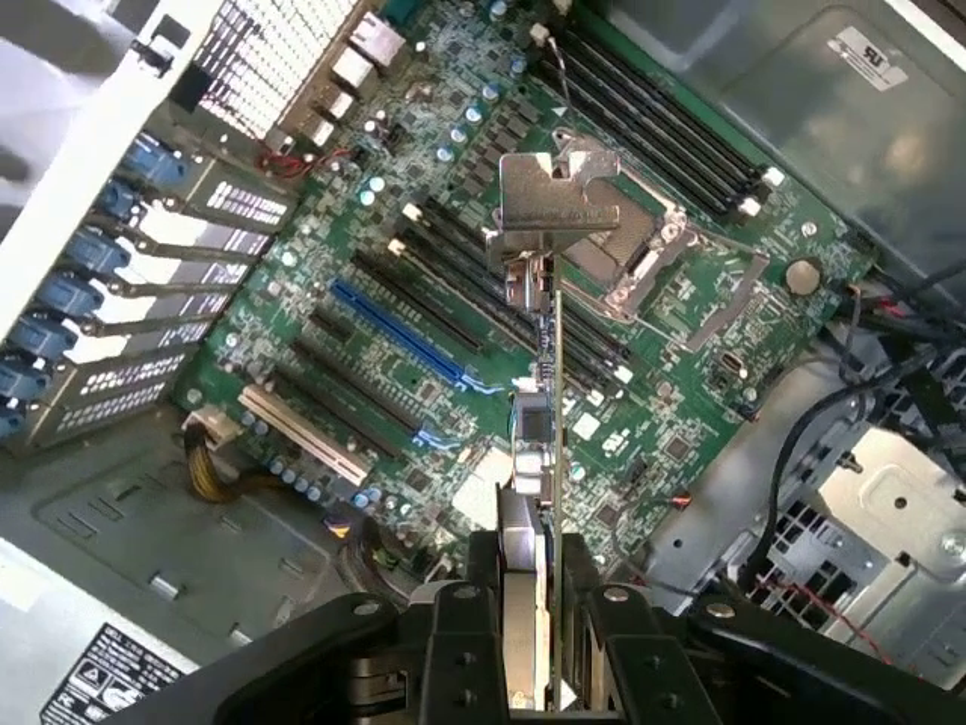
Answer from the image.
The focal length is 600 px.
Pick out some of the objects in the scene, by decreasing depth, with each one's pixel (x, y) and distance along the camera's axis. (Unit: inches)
1. black cable: [826, 336], 14.0 in
2. black cable: [921, 330], 13.4 in
3. green motherboard: [376, 314], 13.2 in
4. black cable: [910, 292], 12.1 in
5. black cable: [927, 443], 11.3 in
6. black cable: [355, 562], 11.2 in

